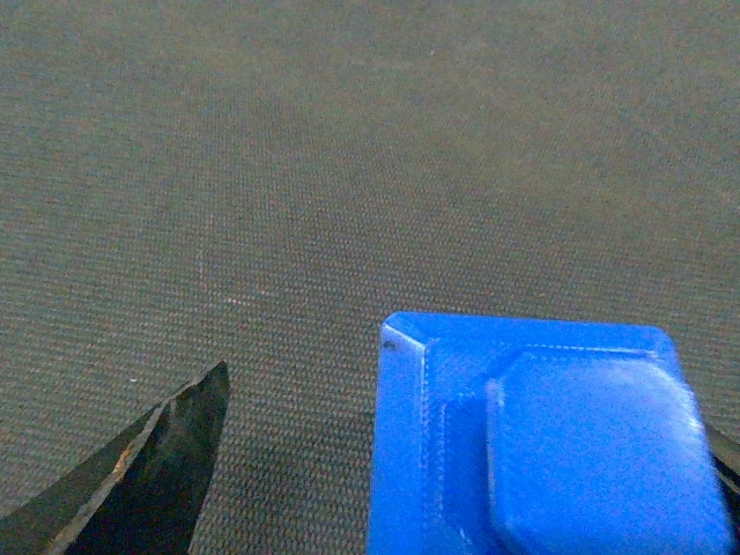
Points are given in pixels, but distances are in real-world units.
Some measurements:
<question>I want to know how far the spot at pixel (x=286, y=82) is from the spot at pixel (x=278, y=496).</question>
<answer>16.3 centimetres</answer>
<question>Let me know the depth of the spot at pixel (x=113, y=427).</question>
<answer>12.5 centimetres</answer>
<question>The spot at pixel (x=278, y=496) nearer to the lens than the spot at pixel (x=406, y=141)? Yes or no?</question>
<answer>yes</answer>
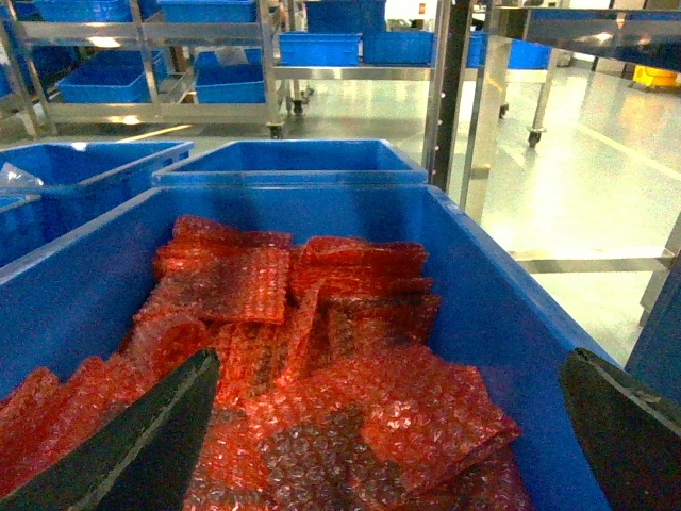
<question>I want to know how far the spot at pixel (x=466, y=425) is from the spot at pixel (x=199, y=298).</question>
<answer>26.6 centimetres</answer>
<question>Let me know the depth of the spot at pixel (x=315, y=382).</question>
<answer>28.3 centimetres</answer>
<question>The spot at pixel (x=336, y=424) nearer to the lens than the spot at pixel (x=199, y=298)? Yes or no?</question>
<answer>yes</answer>
